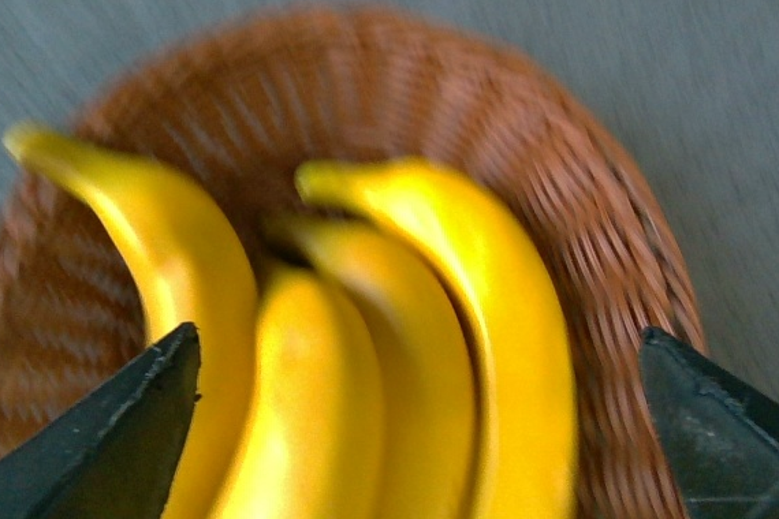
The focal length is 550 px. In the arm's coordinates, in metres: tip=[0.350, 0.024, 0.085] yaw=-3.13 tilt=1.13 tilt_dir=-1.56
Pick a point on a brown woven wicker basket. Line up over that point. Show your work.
Brown woven wicker basket: at (362, 83)
Going straight down, the gripper lands at: (400, 442)
Error right in the image ~ -0.014 m
Error up in the image ~ 0.139 m
Image right, in the arm's axes = (cos(yaw), sin(yaw)) = (cos(-3.13), sin(-3.13)) = (-1.000, -0.012)
Image up, in the arm's axes = (-sin(yaw), cos(yaw)) = (0.012, -1.000)
Move = error right * image right + error up * image up = -0.014 * (-1.000, -0.012) + 0.139 * (0.012, -1.000) = (0.016, -0.139) m
New position = tip + move = (0.350, 0.024) + (0.016, -0.139) = (0.366, -0.115) m
Distance to move = sqrt(0.016**2 + (-0.139)**2) = 0.140 m
Lined up before the move (within 0.02 m)? 0.140 >= 0.02, so no
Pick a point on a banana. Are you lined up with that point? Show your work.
Banana: at (453, 220)
Going straight down, the gripper lands at: (400, 442)
Error right in the image ~ 0.020 m
Error up in the image ~ 0.075 m
Image right, in the arm's axes = (cos(yaw), sin(yaw)) = (cos(-3.13), sin(-3.13)) = (-1.000, -0.012)
Image up, in the arm's axes = (-sin(yaw), cos(yaw)) = (0.012, -1.000)
Move = error right * image right + error up * image up = 0.020 * (-1.000, -0.012) + 0.075 * (0.012, -1.000) = (-0.019, -0.075) m
New position = tip + move = (0.350, 0.024) + (-0.019, -0.075) = (0.331, -0.051) m
Distance to move = sqrt((-0.019)**2 + (-0.075)**2) = 0.077 m
Lined up (within 0.02 m)? 0.077 >= 0.02, so no
